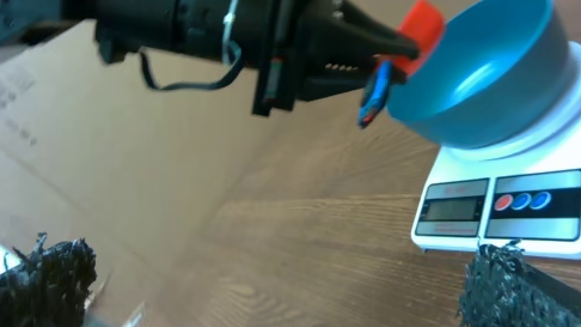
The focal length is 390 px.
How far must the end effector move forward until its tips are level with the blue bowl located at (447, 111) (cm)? 21 centimeters
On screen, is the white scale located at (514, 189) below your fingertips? no
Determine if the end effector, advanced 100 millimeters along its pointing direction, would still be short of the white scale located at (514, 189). yes
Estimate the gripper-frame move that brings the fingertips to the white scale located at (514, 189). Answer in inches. 7 inches right, 4 inches down, 7 inches forward
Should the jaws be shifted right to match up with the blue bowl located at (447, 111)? yes
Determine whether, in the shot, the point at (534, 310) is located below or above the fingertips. below
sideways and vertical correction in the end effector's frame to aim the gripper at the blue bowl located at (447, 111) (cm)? 13 centimeters right, 5 centimeters down
